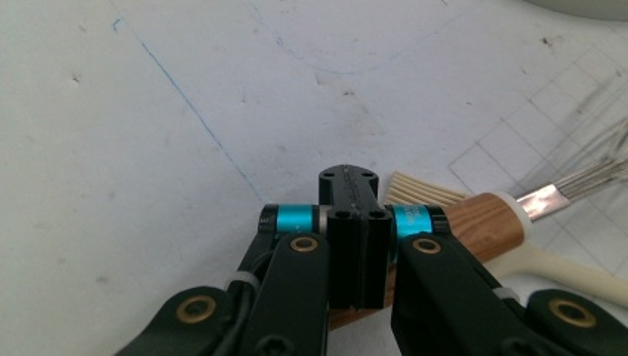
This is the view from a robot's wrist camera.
* **the spot at pixel column 46, row 224 depth (inches):** 4.6
* **farther one between the spot at pixel column 356, row 208 and the spot at pixel column 588, row 74:** spot at pixel column 588, row 74
* **depth at the spot at pixel column 587, row 203 (inches):** 5.3
* **distance from the spot at pixel column 46, row 224 to the spot at pixel column 587, row 203 (inches):** 8.4
* **nearest pick (the spot at pixel column 533, row 109, the spot at pixel column 610, row 267):** spot at pixel column 610, row 267
* **depth of the spot at pixel column 368, row 45 (inches):** 6.2
* **Euclidean the spot at pixel column 588, row 74–the spot at pixel column 356, row 208 (inches):** 6.4
